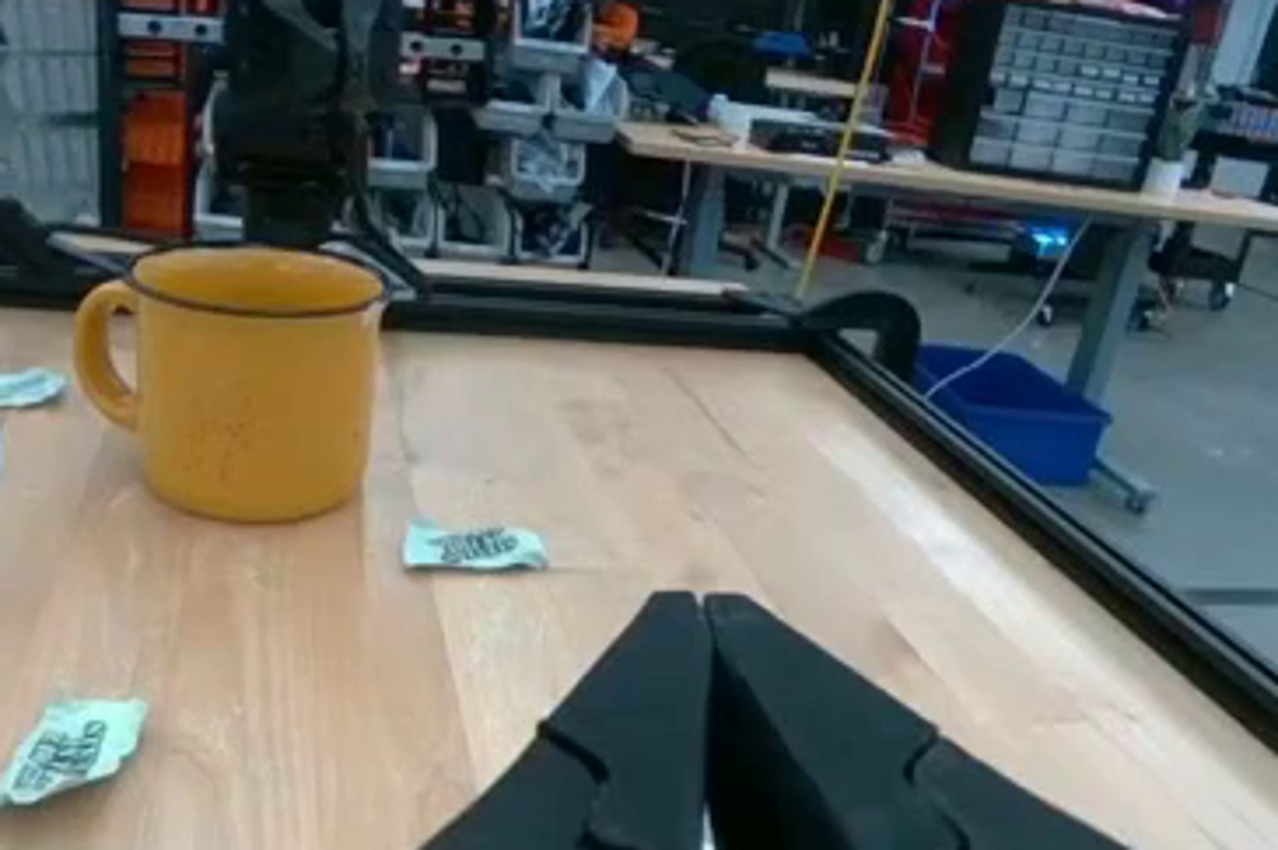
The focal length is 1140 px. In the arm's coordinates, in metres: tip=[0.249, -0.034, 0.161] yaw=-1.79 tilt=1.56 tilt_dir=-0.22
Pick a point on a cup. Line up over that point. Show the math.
Cup: pixel (246, 407)
Going straight down, the gripper lands: below the picture
Gap right in the picture ≈ -0.135 m
Gap up in the picture ≈ 0.340 m
Picture right, in the arm's axes = (cos(yaw), sin(yaw)) = (cos(-1.79), sin(-1.79)) = (-0.217, -0.976)
Picture up, in the arm's axes = (-sin(yaw), cos(yaw)) = (0.976, -0.217)
Move = gap right * picture right + gap up * picture up = -0.135 * (-0.217, -0.976) + 0.340 * (0.976, -0.217) = (0.361, 0.058) m
New position = tip + move = (0.249, -0.034) + (0.361, 0.058) = (0.610, 0.024) m
Length of the move = sqrt(0.361^2 + 0.058^2) = 0.366 m
Lined up to begin with (within 0.02 m)? 0.366 >= 0.02, so no
